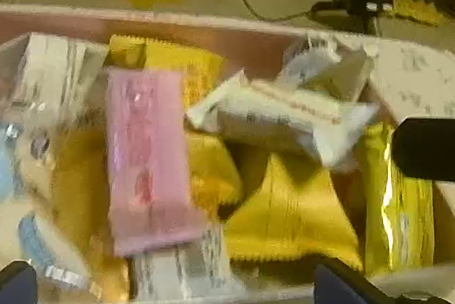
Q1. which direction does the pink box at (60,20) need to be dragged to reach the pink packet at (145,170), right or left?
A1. Right.

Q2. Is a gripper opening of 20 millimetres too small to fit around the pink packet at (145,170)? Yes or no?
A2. Yes.

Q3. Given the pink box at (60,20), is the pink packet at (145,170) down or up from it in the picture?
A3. Down.

